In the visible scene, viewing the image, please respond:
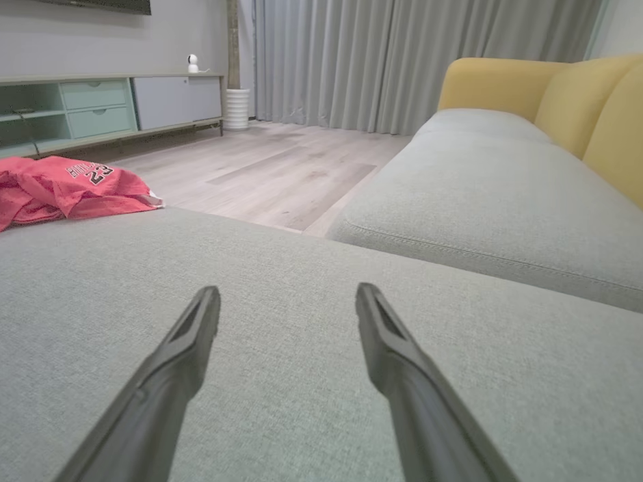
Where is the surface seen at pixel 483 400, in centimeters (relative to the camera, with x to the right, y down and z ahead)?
(9.5, 9.3, 19.9)

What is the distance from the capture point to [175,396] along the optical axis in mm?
68

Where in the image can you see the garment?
[31, 193]

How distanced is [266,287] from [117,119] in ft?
7.46

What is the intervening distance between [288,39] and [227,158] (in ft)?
6.64

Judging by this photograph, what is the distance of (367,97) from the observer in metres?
3.57

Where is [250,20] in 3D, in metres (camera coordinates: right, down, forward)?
(-0.753, -2.311, 3.614)

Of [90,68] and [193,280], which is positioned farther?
[90,68]

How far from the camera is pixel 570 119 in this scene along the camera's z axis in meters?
1.51

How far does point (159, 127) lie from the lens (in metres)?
2.34

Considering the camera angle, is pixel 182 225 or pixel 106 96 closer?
pixel 182 225

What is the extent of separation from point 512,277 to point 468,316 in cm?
25.7

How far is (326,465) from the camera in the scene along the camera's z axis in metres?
0.15

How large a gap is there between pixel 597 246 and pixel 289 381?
510 millimetres

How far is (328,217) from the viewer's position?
1.47m

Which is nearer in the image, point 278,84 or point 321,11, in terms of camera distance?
point 321,11

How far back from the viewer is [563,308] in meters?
0.31

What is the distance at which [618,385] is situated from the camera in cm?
22.4
